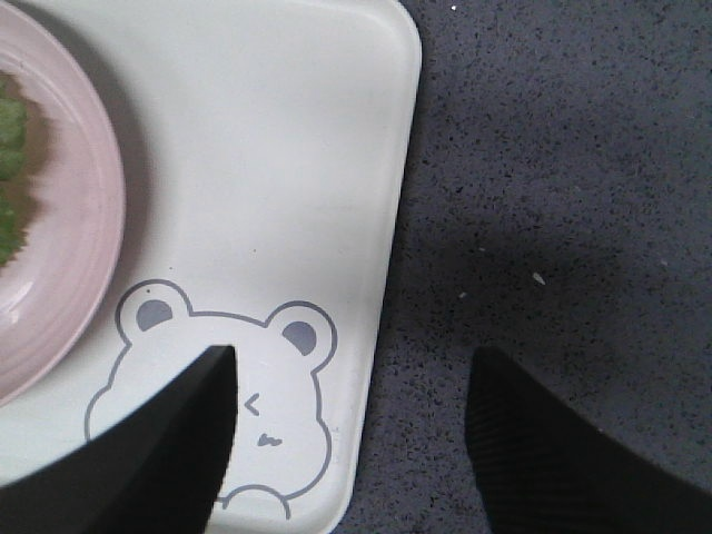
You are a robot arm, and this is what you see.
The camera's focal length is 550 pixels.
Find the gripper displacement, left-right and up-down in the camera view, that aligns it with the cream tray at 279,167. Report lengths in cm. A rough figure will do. left: 4 cm; up: 1 cm
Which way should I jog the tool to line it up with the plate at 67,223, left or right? left
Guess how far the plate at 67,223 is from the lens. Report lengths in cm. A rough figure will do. about 26 cm
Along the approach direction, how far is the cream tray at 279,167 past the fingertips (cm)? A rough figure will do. about 17 cm
